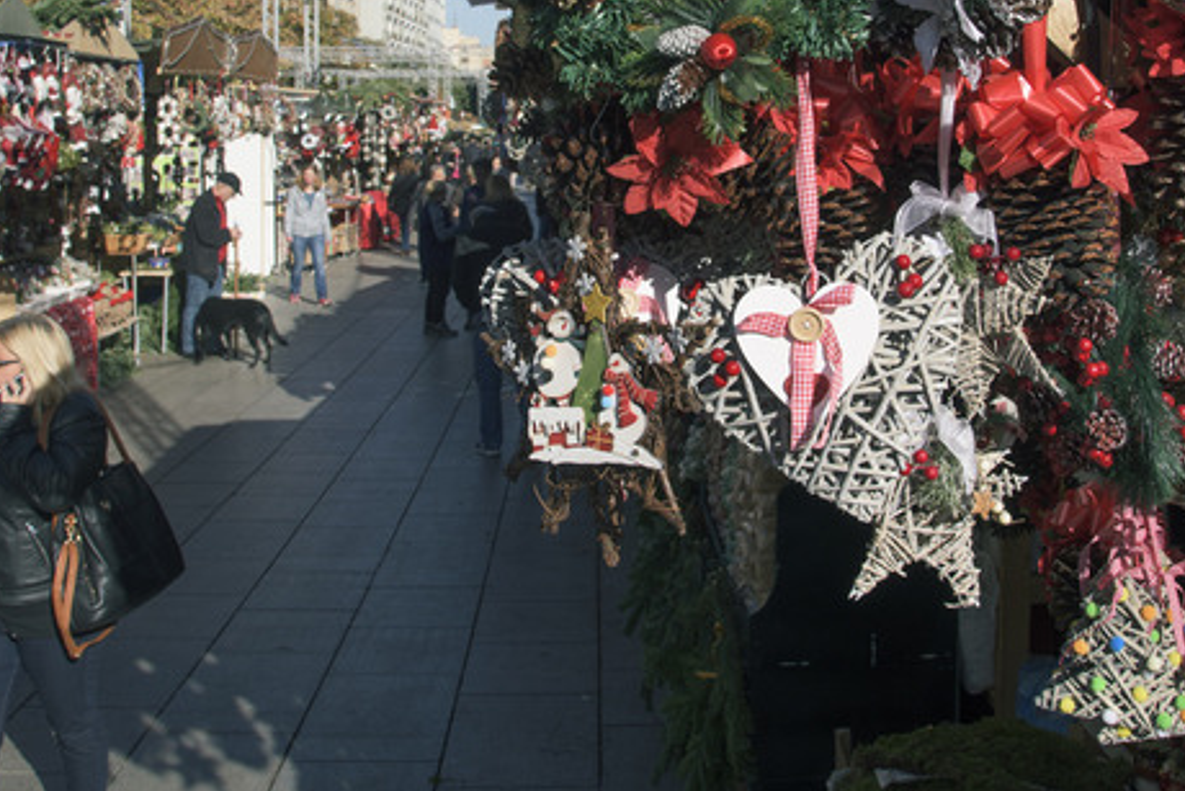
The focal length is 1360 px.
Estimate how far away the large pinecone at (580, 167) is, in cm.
221.5
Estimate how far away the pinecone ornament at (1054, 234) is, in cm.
194.5
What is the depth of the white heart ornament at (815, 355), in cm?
192.2
